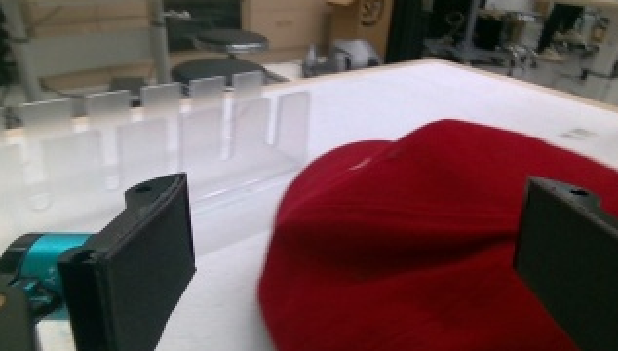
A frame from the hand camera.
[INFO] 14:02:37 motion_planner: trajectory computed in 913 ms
I need to know which is nearer the camera, pixel (162, 61) or the cap at (445, 266). Format: JSON

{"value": "cap at (445, 266)"}

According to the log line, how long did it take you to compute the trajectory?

913 ms

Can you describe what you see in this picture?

A red fabric cap lies on a white tabletop between two black gripper fingers, with a clear slotted plastic rack to the left and stools and boxes in the background.

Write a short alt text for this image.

Red cap on a white table between black gripper jaws.

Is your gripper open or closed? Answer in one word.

Open

